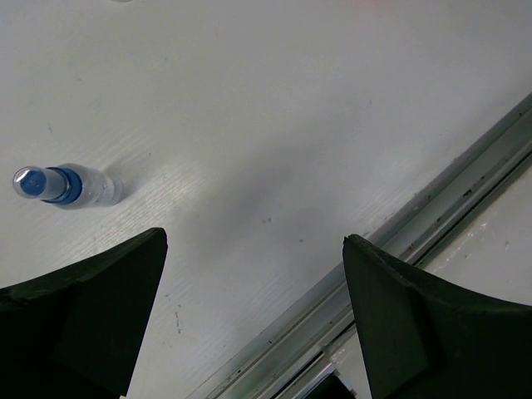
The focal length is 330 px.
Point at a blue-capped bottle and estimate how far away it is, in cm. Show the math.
Position in the image: (69, 186)
Opposite edges: (67, 164), (67, 208)
Span in the image = 208 - 164 = 44 px
Real span ≈ 2.7 cm
Depth = focal length · real span / span in the image = 330 · 2.7 / 44 = 20.3 cm
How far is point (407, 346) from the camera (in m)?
0.083
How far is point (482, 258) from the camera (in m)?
0.359
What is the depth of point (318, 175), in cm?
32.9
